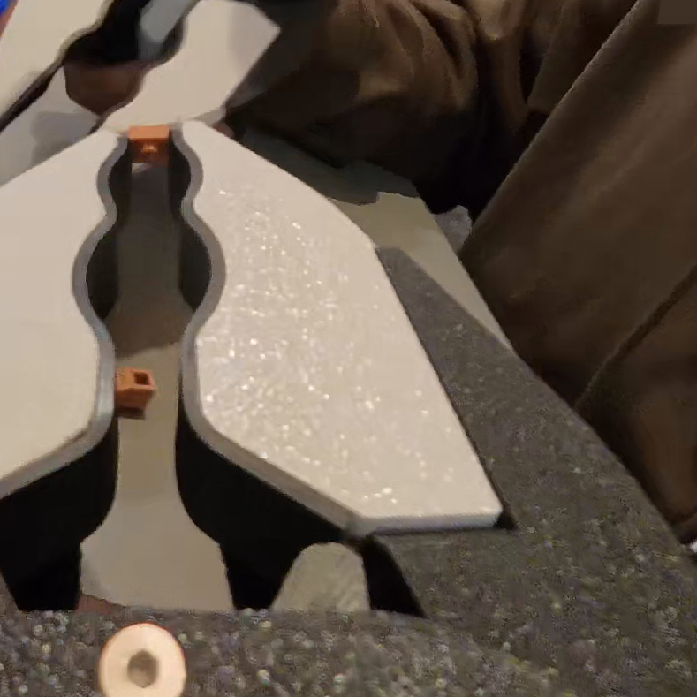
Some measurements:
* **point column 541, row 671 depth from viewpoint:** 6.6 centimetres
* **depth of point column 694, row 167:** 31.7 centimetres
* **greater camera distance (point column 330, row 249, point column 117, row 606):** point column 117, row 606
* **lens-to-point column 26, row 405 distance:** 7.1 centimetres
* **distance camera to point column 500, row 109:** 42.7 centimetres
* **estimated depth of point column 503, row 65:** 41.7 centimetres
